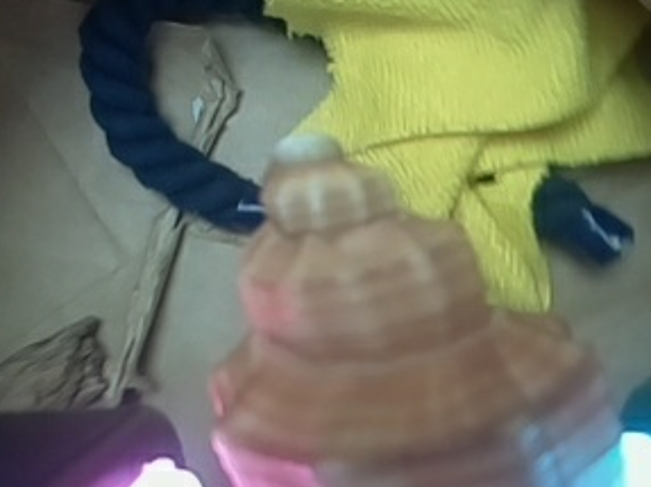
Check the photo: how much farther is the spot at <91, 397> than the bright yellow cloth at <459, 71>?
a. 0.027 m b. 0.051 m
a
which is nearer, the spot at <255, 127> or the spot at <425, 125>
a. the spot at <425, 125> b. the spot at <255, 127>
a
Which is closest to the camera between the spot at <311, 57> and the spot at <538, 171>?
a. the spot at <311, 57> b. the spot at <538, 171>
b
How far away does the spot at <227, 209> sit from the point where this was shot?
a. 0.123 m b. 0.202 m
b
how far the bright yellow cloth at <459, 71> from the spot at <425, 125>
0.015 m
